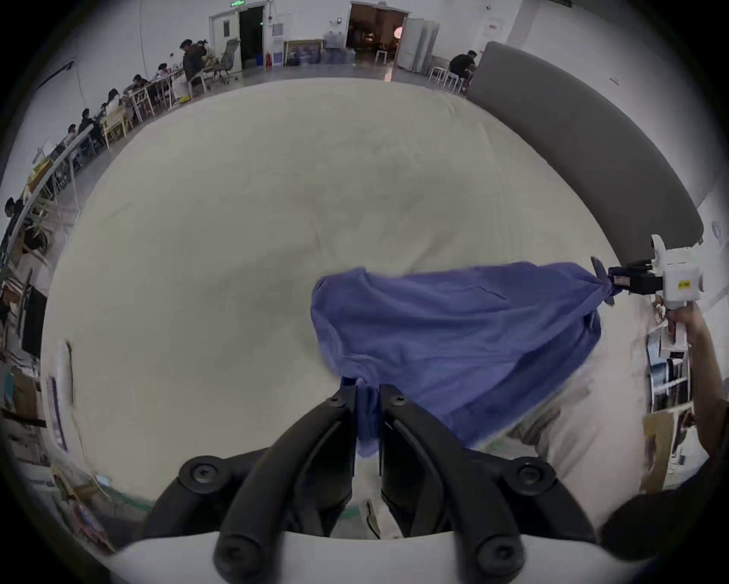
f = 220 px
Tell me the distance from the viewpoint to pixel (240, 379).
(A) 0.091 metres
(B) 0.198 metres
B
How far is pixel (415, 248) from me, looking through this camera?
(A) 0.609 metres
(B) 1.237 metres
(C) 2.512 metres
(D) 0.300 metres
D
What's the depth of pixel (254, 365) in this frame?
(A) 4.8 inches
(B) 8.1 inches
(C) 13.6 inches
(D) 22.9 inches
B
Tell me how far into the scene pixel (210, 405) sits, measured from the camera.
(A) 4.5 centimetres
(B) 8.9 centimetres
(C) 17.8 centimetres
C
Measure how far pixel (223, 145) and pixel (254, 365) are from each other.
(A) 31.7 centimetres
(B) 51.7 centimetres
B
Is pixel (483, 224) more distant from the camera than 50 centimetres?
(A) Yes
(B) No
B
